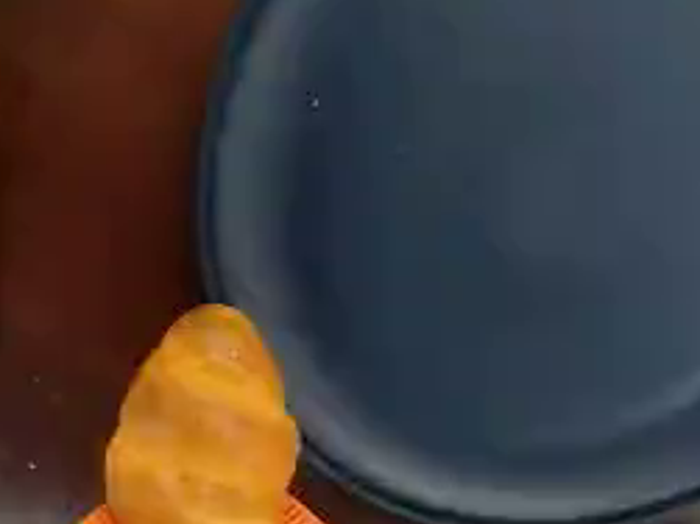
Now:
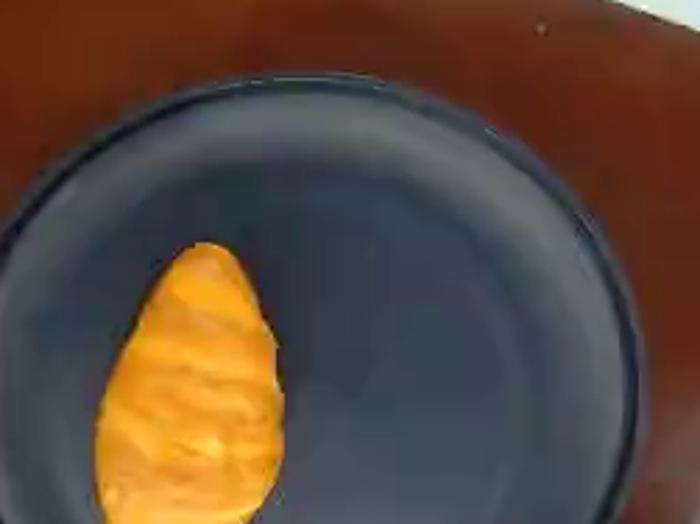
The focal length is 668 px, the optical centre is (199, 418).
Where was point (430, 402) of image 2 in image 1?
out of view
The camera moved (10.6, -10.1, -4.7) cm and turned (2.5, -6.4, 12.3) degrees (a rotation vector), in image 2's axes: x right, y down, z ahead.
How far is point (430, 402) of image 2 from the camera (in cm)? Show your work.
In image 1: out of view, so can't triangulate
Depth by eye ≈ 25.4 cm
